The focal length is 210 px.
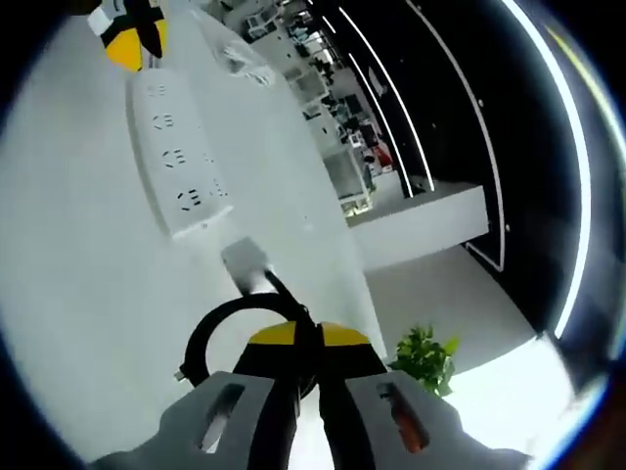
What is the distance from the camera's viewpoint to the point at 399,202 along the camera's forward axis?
289.0 cm

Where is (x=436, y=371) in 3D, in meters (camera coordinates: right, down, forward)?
(0.440, 0.479, 0.510)

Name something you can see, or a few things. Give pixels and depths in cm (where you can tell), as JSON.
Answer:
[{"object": "black cable", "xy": [220, 338]}, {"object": "power strip", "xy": [176, 157], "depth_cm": 17.8}]

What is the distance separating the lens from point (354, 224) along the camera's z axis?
9.013 ft

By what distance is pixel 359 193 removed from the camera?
1532 mm

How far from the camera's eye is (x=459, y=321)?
188.8 centimetres

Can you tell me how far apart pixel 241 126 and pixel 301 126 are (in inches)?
23.34

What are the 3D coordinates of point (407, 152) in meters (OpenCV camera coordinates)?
(2.251, -1.939, 4.212)

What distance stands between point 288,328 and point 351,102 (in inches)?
212.85

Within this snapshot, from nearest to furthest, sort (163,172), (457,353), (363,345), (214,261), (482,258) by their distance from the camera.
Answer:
(363,345) < (163,172) < (214,261) < (457,353) < (482,258)

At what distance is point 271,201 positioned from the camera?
0.397m

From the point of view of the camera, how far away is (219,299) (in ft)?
0.706

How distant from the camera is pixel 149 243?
148mm

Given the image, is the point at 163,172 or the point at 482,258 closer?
the point at 163,172

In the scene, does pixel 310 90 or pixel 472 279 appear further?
pixel 472 279

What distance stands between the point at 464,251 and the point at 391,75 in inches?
150.02

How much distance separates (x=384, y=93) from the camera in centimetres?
375.7

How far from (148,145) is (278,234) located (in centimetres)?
27.4
